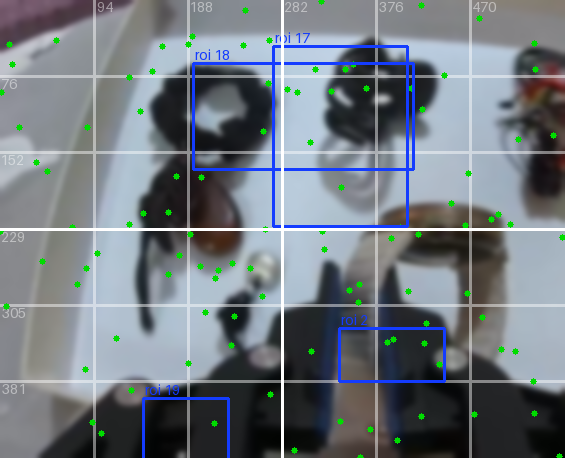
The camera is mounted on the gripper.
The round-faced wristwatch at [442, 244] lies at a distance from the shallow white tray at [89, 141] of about 169 millimeters.
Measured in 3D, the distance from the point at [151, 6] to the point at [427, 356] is 255 millimeters.
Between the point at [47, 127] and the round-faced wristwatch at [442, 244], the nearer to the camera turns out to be the round-faced wristwatch at [442, 244].
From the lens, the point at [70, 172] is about 185 millimeters away.
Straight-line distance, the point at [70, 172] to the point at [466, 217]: 168 millimeters.
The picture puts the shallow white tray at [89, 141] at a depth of 199 millimeters.
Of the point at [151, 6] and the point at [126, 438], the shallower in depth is the point at [126, 438].
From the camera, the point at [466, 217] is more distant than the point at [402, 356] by 28 millimeters.
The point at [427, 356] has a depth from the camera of 81 millimeters.
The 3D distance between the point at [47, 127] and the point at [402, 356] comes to 244 millimeters.
